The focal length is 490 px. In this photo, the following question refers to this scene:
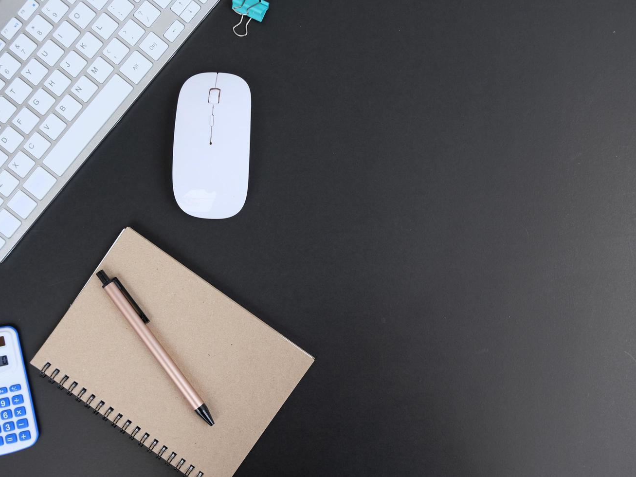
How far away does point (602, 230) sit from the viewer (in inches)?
23.7

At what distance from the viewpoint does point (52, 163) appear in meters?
0.56

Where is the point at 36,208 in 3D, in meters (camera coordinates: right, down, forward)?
(-0.32, -0.03, 0.56)

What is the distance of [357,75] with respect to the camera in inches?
24.0

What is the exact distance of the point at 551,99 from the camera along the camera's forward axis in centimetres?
61

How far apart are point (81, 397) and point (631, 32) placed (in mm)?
803

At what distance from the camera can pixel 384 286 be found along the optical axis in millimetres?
602

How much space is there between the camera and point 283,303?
60 centimetres

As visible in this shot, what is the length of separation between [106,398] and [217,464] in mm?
152

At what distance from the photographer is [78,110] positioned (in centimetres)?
56

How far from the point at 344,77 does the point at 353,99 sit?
0.09 ft

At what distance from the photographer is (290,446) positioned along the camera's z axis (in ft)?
1.95

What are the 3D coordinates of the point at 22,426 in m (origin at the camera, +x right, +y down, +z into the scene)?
(-0.34, 0.22, 0.57)

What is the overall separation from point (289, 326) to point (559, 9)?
52 cm

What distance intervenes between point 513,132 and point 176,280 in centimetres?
45

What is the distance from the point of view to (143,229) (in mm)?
592

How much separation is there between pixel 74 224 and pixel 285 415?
342mm

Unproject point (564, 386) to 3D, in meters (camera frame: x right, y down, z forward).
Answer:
(0.30, 0.18, 0.60)
